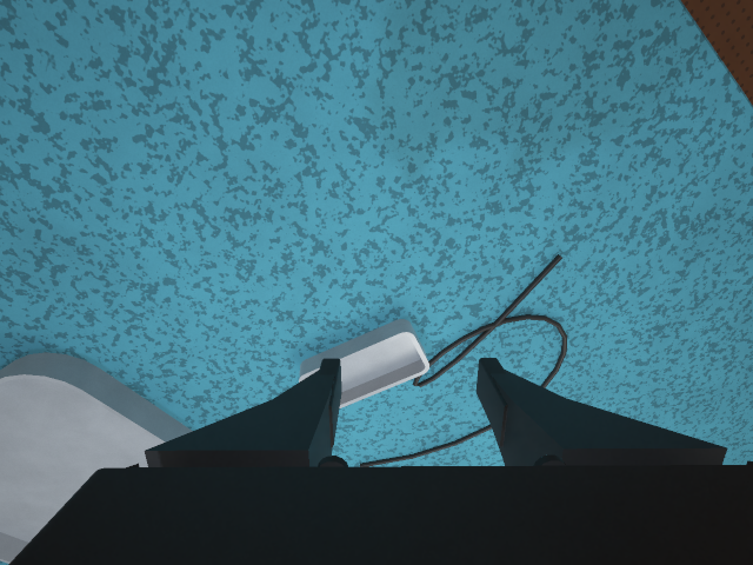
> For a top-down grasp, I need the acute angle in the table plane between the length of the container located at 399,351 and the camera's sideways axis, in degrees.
25°
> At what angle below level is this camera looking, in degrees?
59°
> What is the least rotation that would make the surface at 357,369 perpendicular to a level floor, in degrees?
90°
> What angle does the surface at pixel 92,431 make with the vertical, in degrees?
90°
